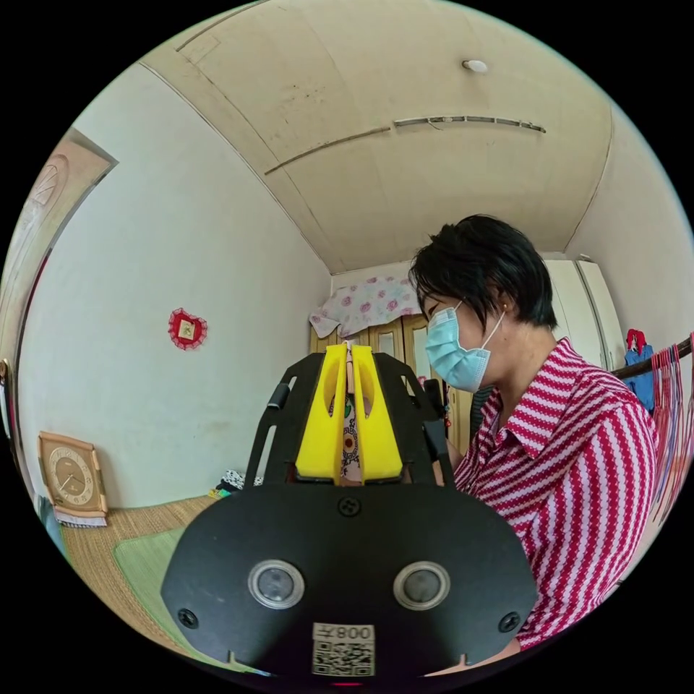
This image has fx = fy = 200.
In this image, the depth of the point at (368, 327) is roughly 2.404m.
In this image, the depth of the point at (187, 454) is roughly 1.063m.
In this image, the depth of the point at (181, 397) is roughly 1.090m.
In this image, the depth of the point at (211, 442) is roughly 1.276m.
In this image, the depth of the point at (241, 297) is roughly 1.645m.
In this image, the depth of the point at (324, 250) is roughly 2.860m.
